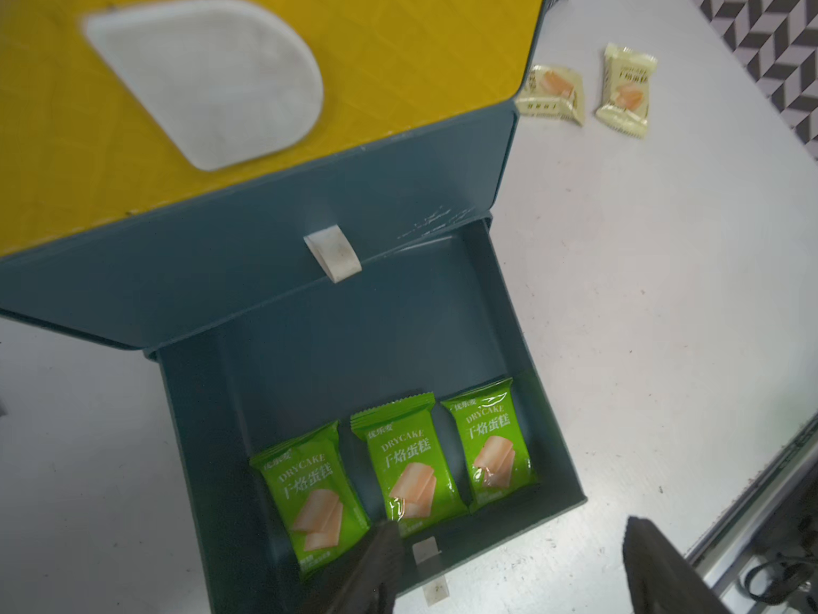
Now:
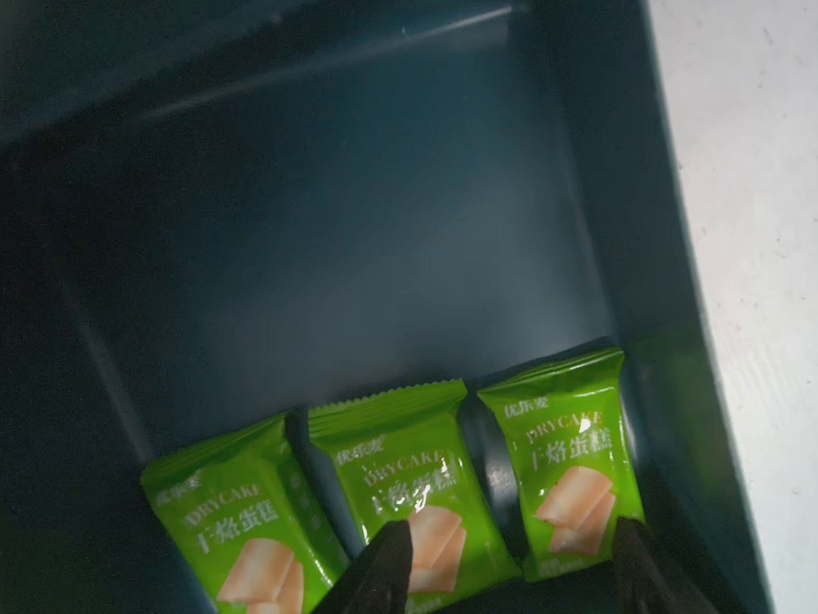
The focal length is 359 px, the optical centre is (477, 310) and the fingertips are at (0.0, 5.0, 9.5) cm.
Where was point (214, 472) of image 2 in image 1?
[298, 449]
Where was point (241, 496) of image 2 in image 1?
[312, 463]
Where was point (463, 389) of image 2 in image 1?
[433, 399]
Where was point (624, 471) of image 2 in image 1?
[517, 437]
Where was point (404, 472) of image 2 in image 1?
[403, 443]
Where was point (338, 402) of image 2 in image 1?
[368, 409]
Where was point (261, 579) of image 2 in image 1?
[316, 516]
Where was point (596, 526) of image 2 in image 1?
[507, 469]
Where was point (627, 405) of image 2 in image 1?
[518, 406]
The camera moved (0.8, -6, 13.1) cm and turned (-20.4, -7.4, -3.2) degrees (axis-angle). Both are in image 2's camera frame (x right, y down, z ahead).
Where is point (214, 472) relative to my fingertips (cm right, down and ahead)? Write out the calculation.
In image 1: (298, 449)
Lens distortion: small
Corrected for the turn = (298, 449) rotated by (20.4, 7.4, 3.2) degrees = (359, 304)
Disparity in y = 304 - 472 = -168 px
Pixels from centre = 304 - 310 = -6 px
Depth = (focal length * move down - pixels from centre * move ahead) / disparity = (359 * (-6) - (-6) * 13.1) / (-168) = (-2154 - (-78.6)) / (-168) = -2075.4 / (-168) = 12.4 cm
Right of the camera ~ -9.2 cm
Down from the camera ~ 5.2 cm
From the fingertips = (right, down, depth) - fingertips = (-9.2, 5.2, 12.4) - (0.0, 5.0, 9.5) = (-9.2, 0.2, 2.9) cm
If I closed now, would that point be between the fingertips? no
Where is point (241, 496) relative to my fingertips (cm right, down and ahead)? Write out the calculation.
In image 1: (312, 463)
Lens distortion: small
Corrected for the turn = (312, 463) rotated by (20.4, 7.4, 3.2) degrees = (371, 316)
Disparity in y = 316 - 496 = -180 px
Pixels from centre = 316 - 310 = 6 px
Depth = (focal length * move down - pixels from centre * move ahead) / disparity = (359 * (-6) - 6 * 13.1) / (-180) = (-2154 - 78.6) / (-180) = -2232.6 / (-180) = 12.4 cm
Right of the camera ~ -8.2 cm
Down from the camera ~ 6.0 cm
From the fingertips = (right, down, depth) - fingertips = (-8.2, 6.0, 12.4) - (0.0, 5.0, 9.5) = (-8.2, 1.0, 2.9) cm
If I closed now, would that point be between the fingertips? no
